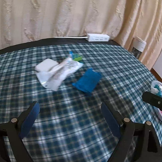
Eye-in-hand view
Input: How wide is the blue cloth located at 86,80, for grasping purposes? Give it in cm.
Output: 4.6
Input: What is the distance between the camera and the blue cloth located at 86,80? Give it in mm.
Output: 228
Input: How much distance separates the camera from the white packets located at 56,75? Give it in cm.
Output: 21.0
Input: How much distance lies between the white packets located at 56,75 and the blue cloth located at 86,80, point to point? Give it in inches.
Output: 3.2
